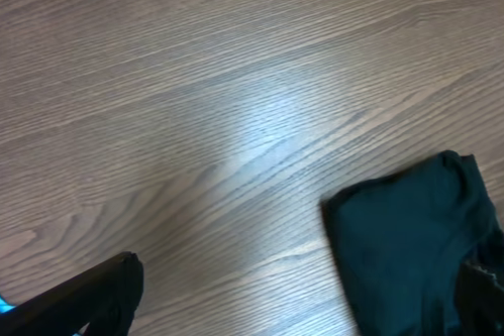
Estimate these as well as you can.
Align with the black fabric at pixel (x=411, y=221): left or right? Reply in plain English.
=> The black fabric at pixel (x=411, y=221) lies to the gripper's right.
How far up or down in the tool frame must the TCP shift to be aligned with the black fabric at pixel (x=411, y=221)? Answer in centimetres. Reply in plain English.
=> The gripper's vertical error to the black fabric at pixel (x=411, y=221), expressed in its own frame, is 16 cm down.
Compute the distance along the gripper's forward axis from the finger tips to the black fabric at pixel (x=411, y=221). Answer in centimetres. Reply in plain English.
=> Along where the gripper points, the separation between its tips and the black fabric at pixel (x=411, y=221) is 23 cm.
